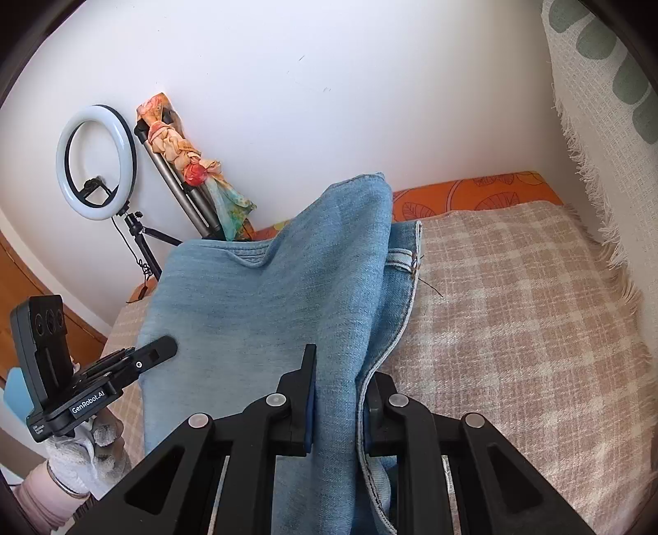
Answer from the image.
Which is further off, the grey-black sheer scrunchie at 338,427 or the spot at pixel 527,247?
Not in frame
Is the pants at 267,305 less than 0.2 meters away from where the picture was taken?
Yes
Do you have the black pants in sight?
No
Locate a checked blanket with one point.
514,313
